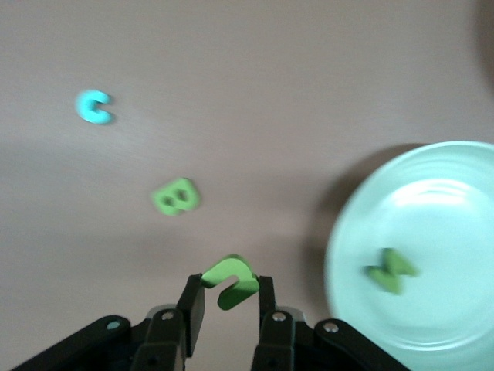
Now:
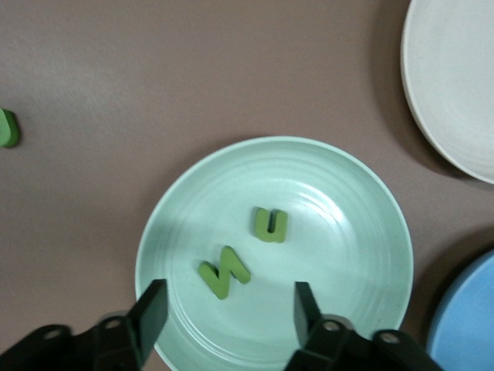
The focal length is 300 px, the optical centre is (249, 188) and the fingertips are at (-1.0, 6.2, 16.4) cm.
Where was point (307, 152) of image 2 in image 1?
[461, 152]
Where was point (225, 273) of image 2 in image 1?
[393, 272]
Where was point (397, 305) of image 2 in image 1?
out of view
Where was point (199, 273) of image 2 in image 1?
[371, 277]
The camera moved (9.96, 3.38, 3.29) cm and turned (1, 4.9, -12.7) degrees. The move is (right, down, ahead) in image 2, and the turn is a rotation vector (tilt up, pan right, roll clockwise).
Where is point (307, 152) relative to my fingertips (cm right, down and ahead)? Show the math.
Match in image 1: (461, 152)
Lens distortion: small
Without the rotation = (461, 152) rotated by (-1, -4.9, 12.7) degrees = (427, 201)
Parallax in x = 427 - 307 = 120 px
Pixels from centre = 427 - 249 = 178 px
Depth = (focal length * move right - pixels from centre * move ahead) / parallax = (300 * 9.96 - 178 * 3.29) / 120 = (2988 - 585.62) / 120 = 2402.38 / 120 = 20.0 cm
Right of the camera = (x - centre x) * depth / focal length = (307 - 249) * 20.0 / 300 = 3.9 cm
Down from the camera = (y - centre y) * depth / focal length = (152 - 188) * 20.0 / 300 = -2.4 cm
From the fingertips = (right, down, depth) - fingertips = (3.9, -2.4, 20.0) - (-1.0, 6.2, 16.4) = (4.9, -8.6, 3.6) cm
Would the fingertips close on that exact spot? no
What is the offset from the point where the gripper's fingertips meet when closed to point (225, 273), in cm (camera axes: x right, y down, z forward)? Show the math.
Match in image 1: (393, 272)
Lens distortion: small
Without the rotation = (393, 272) rotated by (-1, -4.9, 12.7) degrees = (342, 301)
Parallax in x = 342 - 225 = 117 px
Pixels from centre = 342 - 249 = 93 px
Depth = (focal length * move right - pixels from centre * move ahead) / parallax = (300 * 9.96 - 93 * 3.29) / 117 = (2988 - 305.97) / 117 = 2682.03 / 117 = 22.9 cm
Right of the camera = (x - centre x) * depth / focal length = (225 - 249) * 22.9 / 300 = -1.8 cm
Down from the camera = (y - centre y) * depth / focal length = (273 - 188) * 22.9 / 300 = 6.5 cm
From the fingertips = (right, down, depth) - fingertips = (-1.8, 6.5, 22.9) - (-1.0, 6.2, 16.4) = (-0.8, 0.3, 6.5) cm
Would the fingertips close on that exact spot? no
